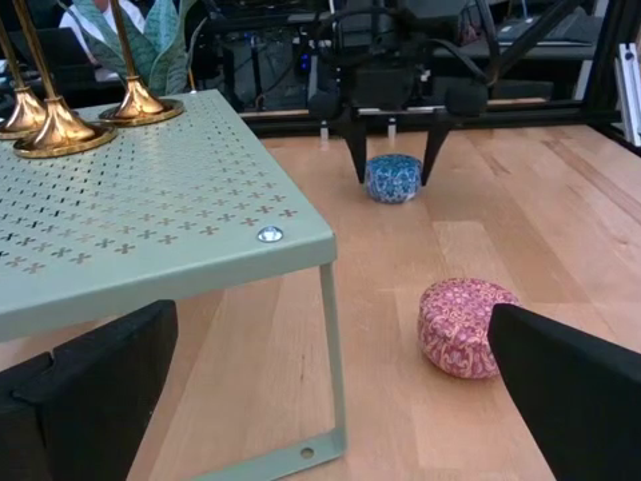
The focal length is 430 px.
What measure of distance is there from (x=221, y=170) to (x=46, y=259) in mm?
99

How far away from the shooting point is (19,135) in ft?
1.01

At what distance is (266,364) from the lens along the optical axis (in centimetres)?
29.5

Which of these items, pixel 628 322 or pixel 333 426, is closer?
pixel 333 426

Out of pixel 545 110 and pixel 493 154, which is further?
pixel 545 110

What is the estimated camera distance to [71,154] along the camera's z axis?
27.0 cm

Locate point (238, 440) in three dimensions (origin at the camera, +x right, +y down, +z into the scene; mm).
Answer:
(-47, 115, 244)

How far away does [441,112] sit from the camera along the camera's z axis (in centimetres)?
45.9

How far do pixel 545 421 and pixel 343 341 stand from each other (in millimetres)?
230

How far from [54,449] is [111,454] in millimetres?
18

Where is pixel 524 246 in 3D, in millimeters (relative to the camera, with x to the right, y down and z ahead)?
(188, 6, 414)

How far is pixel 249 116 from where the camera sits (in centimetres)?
80.1

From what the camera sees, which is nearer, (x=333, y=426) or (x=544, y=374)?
(x=544, y=374)

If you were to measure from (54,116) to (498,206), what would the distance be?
0.43 meters

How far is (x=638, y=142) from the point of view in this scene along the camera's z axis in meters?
0.63

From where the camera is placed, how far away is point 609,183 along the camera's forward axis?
0.53 m

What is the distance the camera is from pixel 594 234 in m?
0.43

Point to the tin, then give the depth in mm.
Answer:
(395, 177), 492 mm
